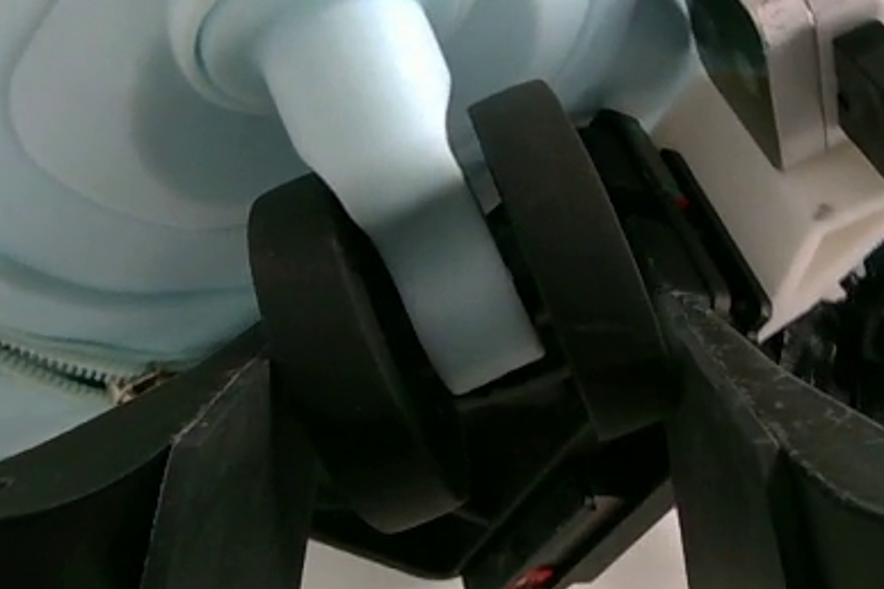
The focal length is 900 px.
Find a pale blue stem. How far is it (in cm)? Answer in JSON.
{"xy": [394, 158], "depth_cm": 12.8}
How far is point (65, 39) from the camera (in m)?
0.12
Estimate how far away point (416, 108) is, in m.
0.13
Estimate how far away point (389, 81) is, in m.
0.13
